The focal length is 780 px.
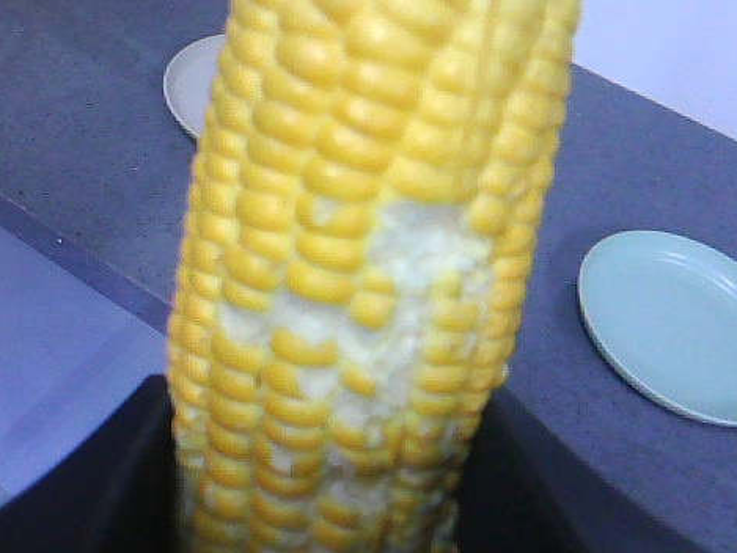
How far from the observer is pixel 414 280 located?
89mm

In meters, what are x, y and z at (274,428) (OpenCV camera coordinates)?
(-0.011, 0.018, 0.095)

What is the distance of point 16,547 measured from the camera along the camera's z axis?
0.074 meters

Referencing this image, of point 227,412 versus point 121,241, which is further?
point 121,241

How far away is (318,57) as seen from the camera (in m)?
0.081

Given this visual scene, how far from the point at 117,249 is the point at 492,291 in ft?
1.830

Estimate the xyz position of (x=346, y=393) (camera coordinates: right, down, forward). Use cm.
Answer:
(-0.3, 1.4, 9.2)

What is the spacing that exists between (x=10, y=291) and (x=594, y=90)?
26.17 inches

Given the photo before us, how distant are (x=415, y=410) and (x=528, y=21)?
0.047 m

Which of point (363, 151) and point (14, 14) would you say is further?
point (14, 14)

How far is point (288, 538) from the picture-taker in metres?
0.074

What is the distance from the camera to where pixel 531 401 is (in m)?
0.596

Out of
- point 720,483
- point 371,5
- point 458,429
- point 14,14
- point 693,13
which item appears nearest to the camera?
point 371,5

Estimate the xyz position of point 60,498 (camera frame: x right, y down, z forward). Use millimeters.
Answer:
(-33, 24, 82)

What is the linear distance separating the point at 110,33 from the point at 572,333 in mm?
532

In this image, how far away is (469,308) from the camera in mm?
93

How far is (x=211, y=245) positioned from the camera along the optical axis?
9.2cm

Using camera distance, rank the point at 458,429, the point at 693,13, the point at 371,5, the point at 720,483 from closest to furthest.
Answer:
1. the point at 371,5
2. the point at 458,429
3. the point at 720,483
4. the point at 693,13

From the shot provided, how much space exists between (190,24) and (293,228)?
0.785 metres

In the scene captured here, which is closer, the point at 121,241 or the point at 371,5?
the point at 371,5

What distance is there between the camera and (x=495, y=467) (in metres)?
0.098

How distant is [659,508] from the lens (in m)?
0.565
